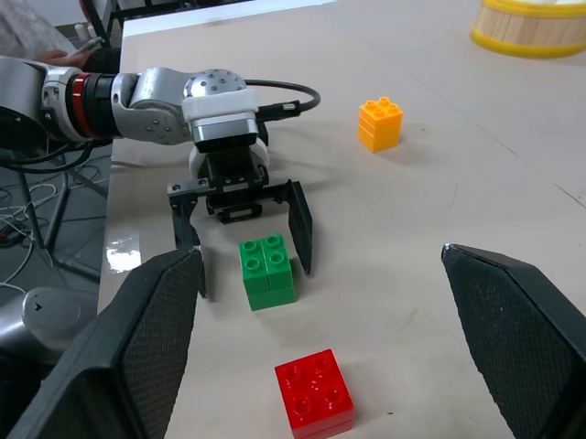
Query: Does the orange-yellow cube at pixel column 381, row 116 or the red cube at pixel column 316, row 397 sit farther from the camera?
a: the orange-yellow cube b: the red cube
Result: a
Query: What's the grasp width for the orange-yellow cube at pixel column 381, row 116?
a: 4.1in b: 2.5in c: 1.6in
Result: c
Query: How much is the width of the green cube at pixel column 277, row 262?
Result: 0.6in
